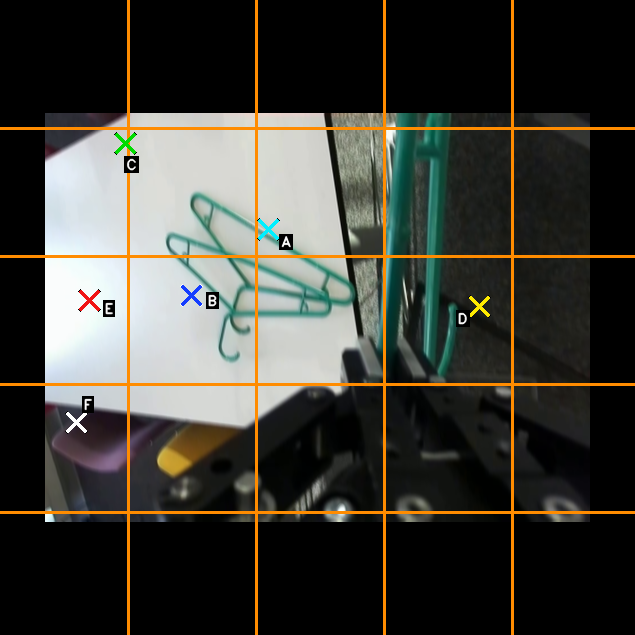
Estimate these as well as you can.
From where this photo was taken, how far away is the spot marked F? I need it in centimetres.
~140.3 cm
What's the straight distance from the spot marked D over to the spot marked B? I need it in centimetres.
~93.6 cm
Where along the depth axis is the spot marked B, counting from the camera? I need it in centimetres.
~88.6 cm
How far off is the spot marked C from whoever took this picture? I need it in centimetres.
~87.3 cm
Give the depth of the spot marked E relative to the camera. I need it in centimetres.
~109.2 cm
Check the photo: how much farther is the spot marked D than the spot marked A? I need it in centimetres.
~57.7 cm
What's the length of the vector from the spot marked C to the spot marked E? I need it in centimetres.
~46.3 cm
